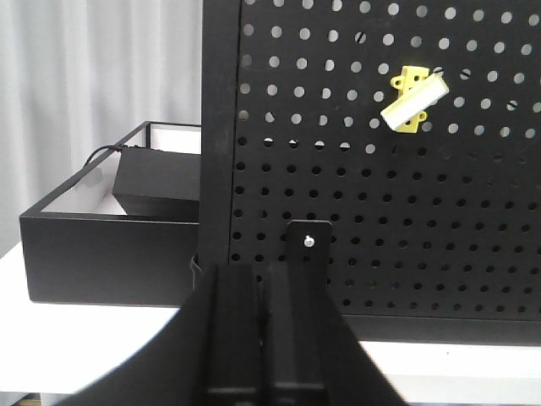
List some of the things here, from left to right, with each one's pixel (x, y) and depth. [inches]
- black open box: [79, 246]; 12.0 in
- black box: [149, 181]; 12.2 in
- yellow plastic bracket: [411, 76]; 9.3 in
- black perforated panel: [442, 220]; 10.7 in

